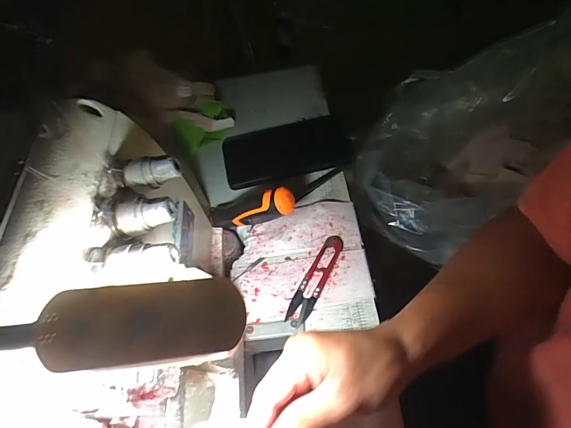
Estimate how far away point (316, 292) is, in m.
0.384
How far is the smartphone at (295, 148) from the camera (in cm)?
48.8
